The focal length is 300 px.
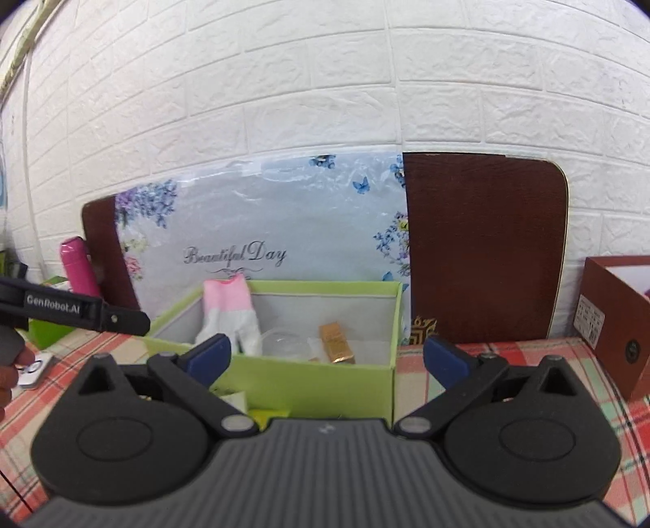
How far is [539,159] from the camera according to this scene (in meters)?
0.279

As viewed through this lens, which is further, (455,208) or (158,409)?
(455,208)

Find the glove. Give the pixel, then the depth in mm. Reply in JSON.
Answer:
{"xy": [232, 313], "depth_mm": 387}

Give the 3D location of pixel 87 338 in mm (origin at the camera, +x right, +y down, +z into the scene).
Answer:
(-478, 151, 453)

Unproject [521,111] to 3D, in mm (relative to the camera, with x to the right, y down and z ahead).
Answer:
(242, -188, 281)

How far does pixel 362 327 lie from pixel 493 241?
200 mm

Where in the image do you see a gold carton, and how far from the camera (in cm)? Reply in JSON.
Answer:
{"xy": [337, 341], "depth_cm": 36.4}

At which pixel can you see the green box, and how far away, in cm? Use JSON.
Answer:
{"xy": [325, 386], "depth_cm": 23.9}

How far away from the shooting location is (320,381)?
238 millimetres

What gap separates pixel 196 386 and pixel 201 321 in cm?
36.5

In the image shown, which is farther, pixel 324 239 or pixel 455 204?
pixel 324 239

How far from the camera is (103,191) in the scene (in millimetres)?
477

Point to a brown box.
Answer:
(618, 317)

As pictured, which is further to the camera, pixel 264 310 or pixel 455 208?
pixel 264 310

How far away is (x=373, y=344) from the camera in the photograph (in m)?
0.387

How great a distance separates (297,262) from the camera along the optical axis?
39.1 centimetres

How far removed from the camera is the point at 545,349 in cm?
30.3

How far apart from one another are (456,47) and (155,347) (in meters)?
0.501

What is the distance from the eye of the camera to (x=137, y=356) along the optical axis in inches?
15.78

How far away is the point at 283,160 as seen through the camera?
36.0 centimetres

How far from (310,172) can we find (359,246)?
106 mm
